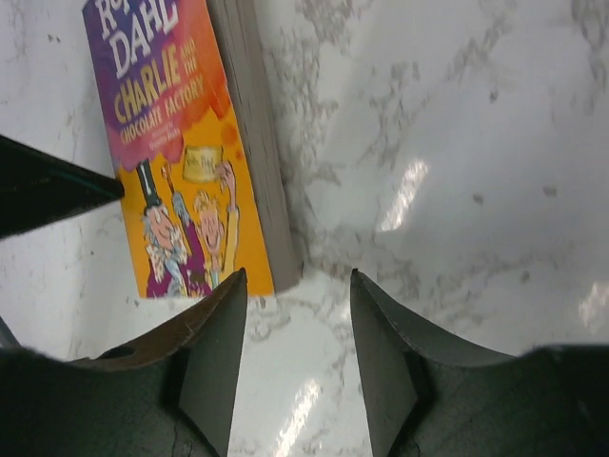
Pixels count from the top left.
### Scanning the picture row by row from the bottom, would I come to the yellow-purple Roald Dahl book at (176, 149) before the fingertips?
nope

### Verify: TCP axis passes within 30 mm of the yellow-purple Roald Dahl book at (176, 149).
nope

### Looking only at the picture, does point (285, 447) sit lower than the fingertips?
yep

